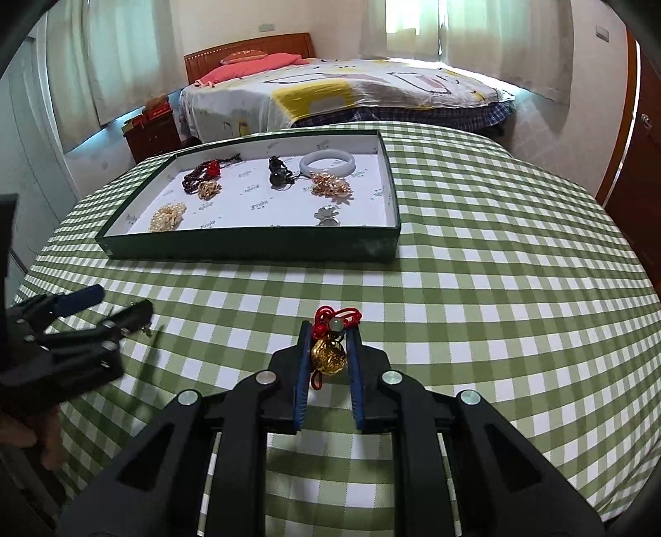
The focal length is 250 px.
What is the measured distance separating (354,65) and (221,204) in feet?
4.590

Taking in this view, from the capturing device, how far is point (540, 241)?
7.77 inches

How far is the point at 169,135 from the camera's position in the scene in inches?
62.88

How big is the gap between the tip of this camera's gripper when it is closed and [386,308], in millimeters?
52

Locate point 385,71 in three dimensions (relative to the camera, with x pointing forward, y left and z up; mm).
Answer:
(828, -234, 828)

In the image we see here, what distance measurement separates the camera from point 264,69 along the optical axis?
5.024 ft

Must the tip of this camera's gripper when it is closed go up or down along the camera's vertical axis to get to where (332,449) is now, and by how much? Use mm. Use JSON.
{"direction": "down", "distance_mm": 59}

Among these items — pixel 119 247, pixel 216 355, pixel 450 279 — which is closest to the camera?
pixel 216 355

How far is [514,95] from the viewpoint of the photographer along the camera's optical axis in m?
0.941

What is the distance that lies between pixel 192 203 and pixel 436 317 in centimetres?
29.3

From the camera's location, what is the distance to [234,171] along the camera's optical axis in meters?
0.320

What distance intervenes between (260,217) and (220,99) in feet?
2.801

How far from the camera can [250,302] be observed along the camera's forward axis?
0.577 feet

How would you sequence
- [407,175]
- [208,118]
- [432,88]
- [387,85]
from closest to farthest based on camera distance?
[407,175] < [387,85] < [432,88] < [208,118]

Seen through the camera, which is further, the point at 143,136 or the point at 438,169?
the point at 143,136

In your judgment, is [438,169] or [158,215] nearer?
[158,215]

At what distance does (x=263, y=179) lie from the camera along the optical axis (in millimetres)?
294

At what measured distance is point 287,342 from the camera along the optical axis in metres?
0.154

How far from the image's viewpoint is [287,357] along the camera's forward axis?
0.087 metres

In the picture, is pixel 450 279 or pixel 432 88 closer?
pixel 450 279

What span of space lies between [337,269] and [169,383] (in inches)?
5.88

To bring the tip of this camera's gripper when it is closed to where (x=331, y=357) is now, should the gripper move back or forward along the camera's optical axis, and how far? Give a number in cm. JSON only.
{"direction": "back", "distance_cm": 2.3}

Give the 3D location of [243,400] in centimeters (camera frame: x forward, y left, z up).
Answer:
(6.3, 2.5, -3.8)

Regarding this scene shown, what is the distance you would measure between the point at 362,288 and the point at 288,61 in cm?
229.3

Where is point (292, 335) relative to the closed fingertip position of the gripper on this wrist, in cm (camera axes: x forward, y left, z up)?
(2.8, 2.5, -0.7)

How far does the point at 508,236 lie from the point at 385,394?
217 millimetres

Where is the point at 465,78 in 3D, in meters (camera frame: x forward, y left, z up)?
(0.963, -0.747, 1.036)
